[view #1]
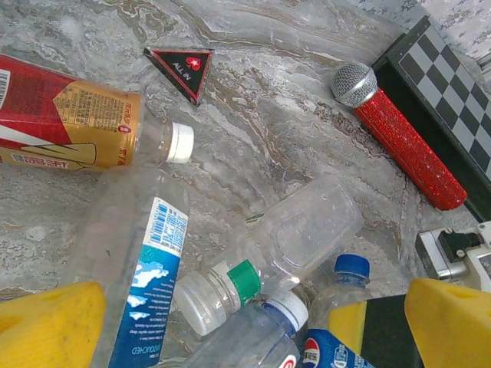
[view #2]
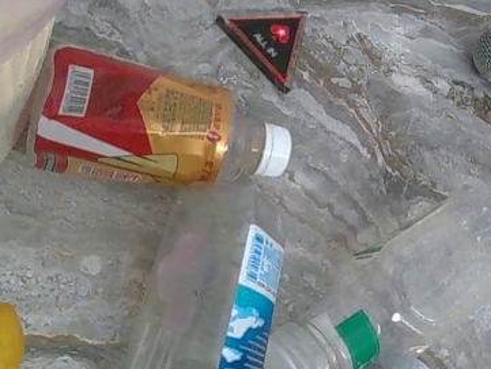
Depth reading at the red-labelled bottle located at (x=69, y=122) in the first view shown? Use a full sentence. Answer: From where the picture was taken, the red-labelled bottle located at (x=69, y=122) in the first view shown is about 17 cm away.
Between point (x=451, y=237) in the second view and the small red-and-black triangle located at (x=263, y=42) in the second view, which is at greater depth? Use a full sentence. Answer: Comparing the small red-and-black triangle located at (x=263, y=42) in the second view and point (x=451, y=237) in the second view, the more distant object is the small red-and-black triangle located at (x=263, y=42) in the second view.
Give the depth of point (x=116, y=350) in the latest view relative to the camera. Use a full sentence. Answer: From the look of it, point (x=116, y=350) in the latest view is 28 cm from the camera.
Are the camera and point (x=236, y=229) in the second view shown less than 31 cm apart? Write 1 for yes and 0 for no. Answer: 1
